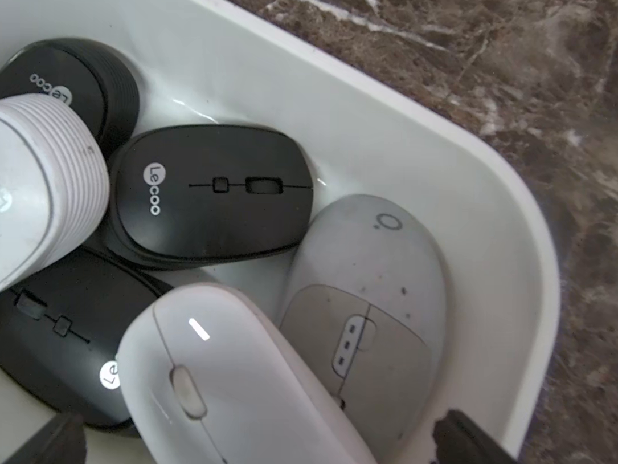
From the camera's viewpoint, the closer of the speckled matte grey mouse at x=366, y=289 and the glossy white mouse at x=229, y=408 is the glossy white mouse.
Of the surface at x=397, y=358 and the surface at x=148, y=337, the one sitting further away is the surface at x=397, y=358.
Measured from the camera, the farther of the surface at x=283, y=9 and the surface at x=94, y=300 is the surface at x=283, y=9.
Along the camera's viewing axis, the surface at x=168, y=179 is 15.4 cm out.
